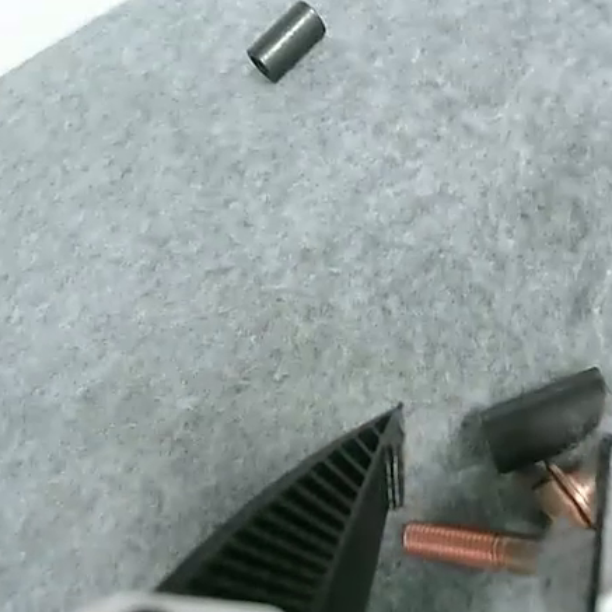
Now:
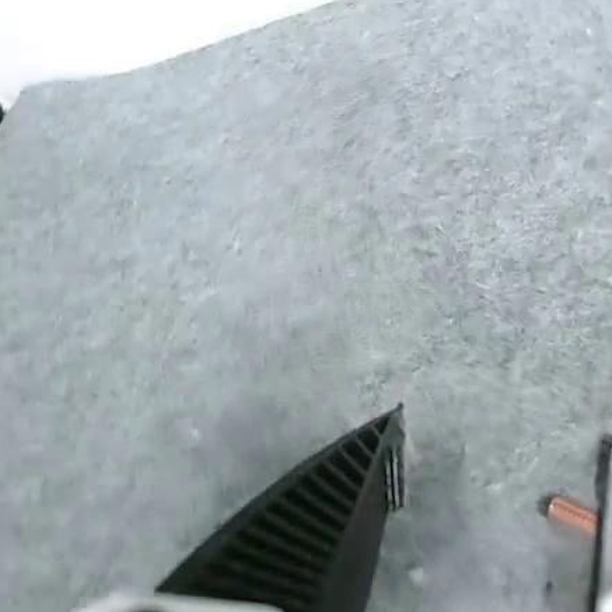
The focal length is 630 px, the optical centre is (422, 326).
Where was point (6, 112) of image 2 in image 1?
out of view
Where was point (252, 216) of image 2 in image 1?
[31, 273]
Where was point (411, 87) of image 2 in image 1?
[182, 93]
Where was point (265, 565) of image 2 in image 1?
on the gripper
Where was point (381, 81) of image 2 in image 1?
[151, 94]
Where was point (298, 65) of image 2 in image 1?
[67, 94]
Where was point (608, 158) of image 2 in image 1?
[392, 122]
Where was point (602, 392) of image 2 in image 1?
[425, 374]
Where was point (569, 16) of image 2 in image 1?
out of view
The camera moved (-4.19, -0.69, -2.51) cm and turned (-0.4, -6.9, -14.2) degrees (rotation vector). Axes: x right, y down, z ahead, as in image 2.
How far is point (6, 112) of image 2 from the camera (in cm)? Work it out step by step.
In image 1: out of view, so can't triangulate
Depth by eye ≈ 51.2 cm
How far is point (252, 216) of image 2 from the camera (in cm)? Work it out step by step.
In image 1: (31, 273)
Lens distortion: small
Corrected for the turn = (31, 273) rotated by (0.4, 6.9, 14.2) degrees = (152, 192)
Parallax in x = 152 - 252 = -100 px
Pixels from centre = 152 - 422 = -270 px
Depth = (focal length × move right - pixels from centre × move ahead) / parallax = (630 × (-4.19) - (-270) × (-2.51)) / (-100) = (-2639.7 - 677.7) / (-100) = -3317.4 / (-100) = 33.2 cm
